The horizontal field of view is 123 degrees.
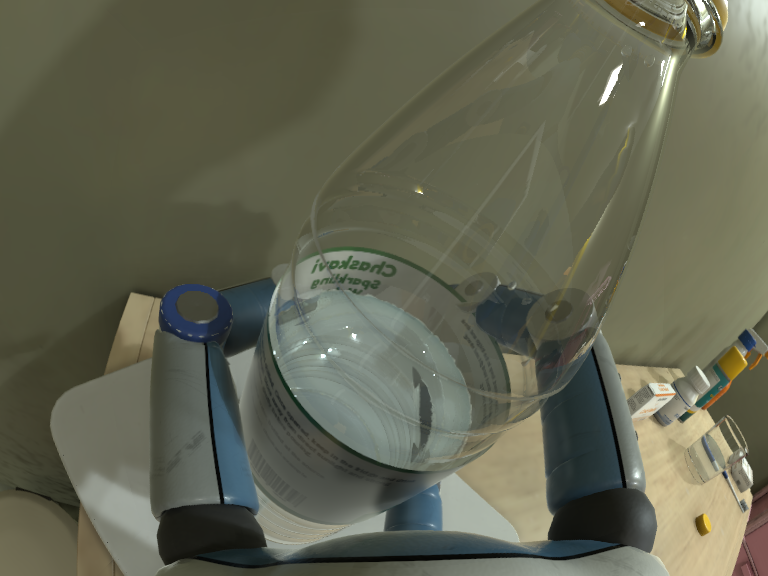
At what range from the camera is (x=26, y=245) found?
0.486ft

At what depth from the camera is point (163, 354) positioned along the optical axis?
0.062 m

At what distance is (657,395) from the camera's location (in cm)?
32.0

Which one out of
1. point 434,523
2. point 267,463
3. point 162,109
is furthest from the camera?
point 162,109

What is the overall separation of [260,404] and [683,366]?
1.082 meters

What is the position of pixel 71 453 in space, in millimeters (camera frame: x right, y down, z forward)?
(-133, 70, 98)

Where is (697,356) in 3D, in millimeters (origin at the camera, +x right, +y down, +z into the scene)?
(881, 192, 716)

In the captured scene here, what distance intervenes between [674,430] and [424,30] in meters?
0.651

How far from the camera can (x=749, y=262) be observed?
0.431 meters

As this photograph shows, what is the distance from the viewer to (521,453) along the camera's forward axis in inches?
9.86

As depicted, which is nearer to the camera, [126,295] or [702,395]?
[126,295]

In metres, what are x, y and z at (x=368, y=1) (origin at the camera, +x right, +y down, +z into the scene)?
(-0.007, -0.129, 0.124)

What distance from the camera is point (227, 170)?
6.52 inches

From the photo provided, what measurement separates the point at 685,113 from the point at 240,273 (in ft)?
1.192

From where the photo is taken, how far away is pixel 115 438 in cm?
11.6

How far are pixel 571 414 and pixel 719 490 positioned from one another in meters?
0.711

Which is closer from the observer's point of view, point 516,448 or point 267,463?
point 267,463

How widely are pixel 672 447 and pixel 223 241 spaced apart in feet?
2.041

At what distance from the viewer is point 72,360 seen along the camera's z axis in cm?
22.3

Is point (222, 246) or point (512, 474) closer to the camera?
point (222, 246)

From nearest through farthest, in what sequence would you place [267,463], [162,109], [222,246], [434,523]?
[267,463], [434,523], [162,109], [222,246]

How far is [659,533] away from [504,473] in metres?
0.237

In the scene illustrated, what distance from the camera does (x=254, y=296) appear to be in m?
0.087
